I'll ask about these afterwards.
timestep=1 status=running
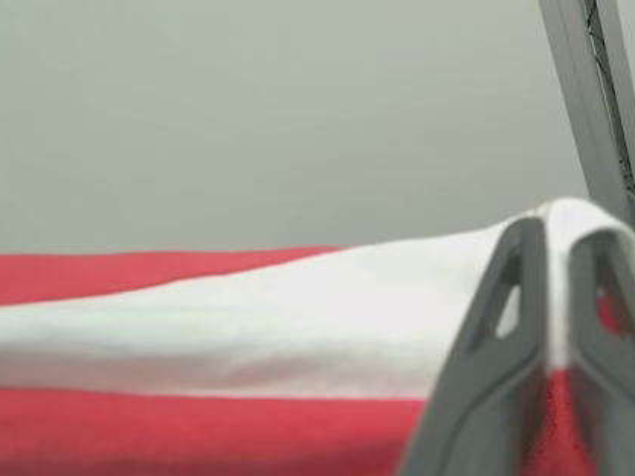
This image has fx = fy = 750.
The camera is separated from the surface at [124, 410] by fifteen centimetres.
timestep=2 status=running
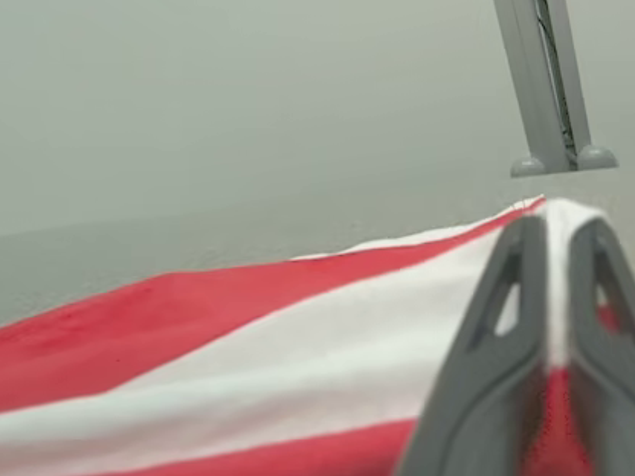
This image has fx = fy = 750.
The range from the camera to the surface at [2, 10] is ninety-five centimetres.
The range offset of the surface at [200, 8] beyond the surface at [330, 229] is thirty-six centimetres.
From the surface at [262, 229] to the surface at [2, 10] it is fifty-nine centimetres.
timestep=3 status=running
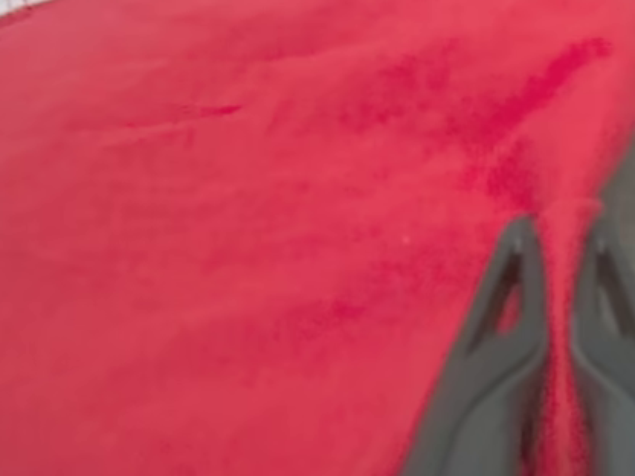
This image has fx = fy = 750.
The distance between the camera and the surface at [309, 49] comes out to fourteen centimetres.
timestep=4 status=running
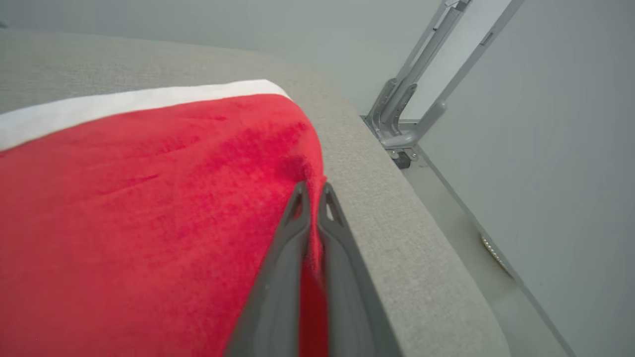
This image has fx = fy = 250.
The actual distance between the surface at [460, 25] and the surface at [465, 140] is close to thirty-three centimetres.
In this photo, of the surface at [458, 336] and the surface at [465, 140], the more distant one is the surface at [465, 140].
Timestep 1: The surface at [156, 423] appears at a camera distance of fifteen centimetres.
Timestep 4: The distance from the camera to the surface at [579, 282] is forty-five centimetres.
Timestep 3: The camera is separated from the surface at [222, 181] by fourteen centimetres.
